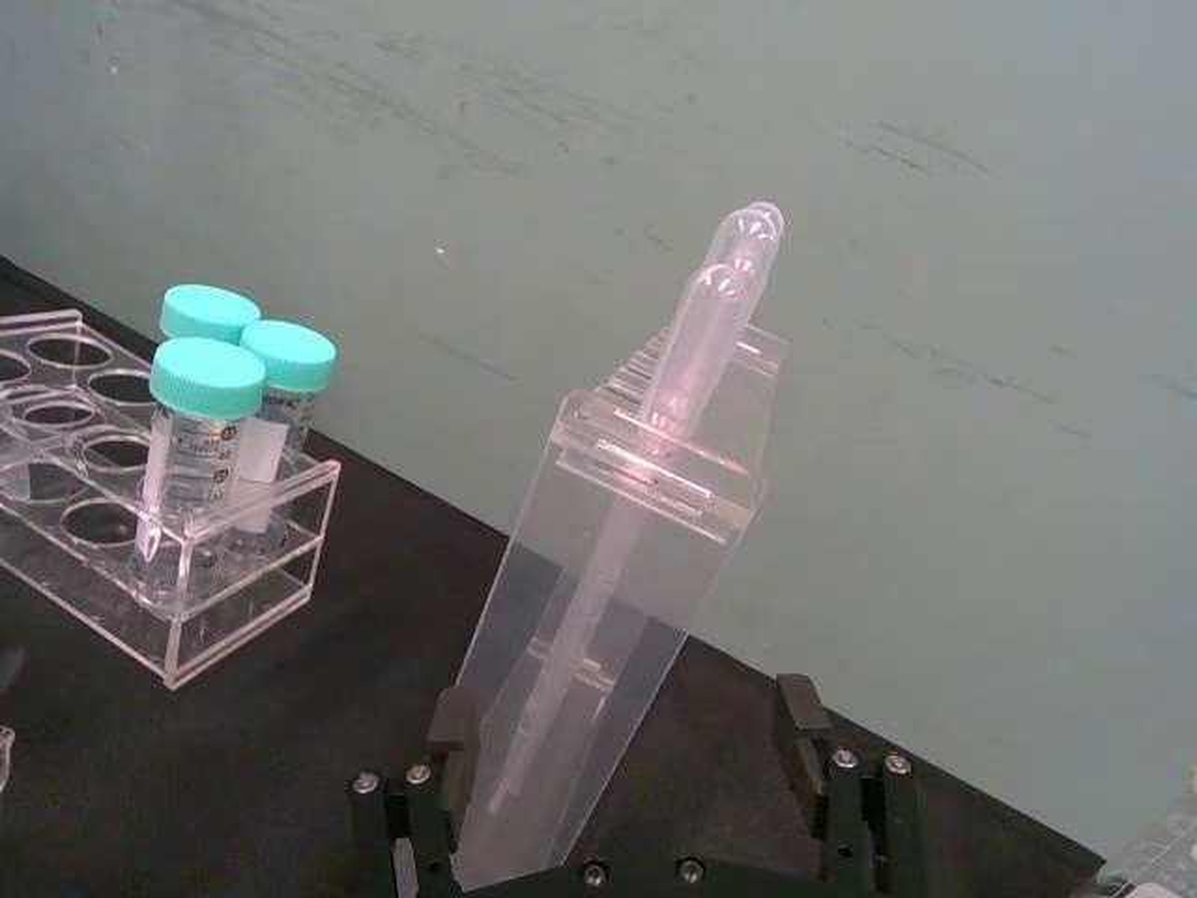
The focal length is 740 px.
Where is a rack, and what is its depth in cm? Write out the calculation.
Location: (618, 618)
Edge pixels: (501, 566), (685, 635)
Size in pixels = √((685 − 501)² + (635 − 566)²) = 197 px
Physical size ≈ 4.4 cm
Distance from the camera = focal length × physical size / size in pixels = 740 × 4.4 / 197 = 16.5 cm
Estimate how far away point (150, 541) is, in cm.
26.2
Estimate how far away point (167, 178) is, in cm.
76.2
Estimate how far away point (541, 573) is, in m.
0.164
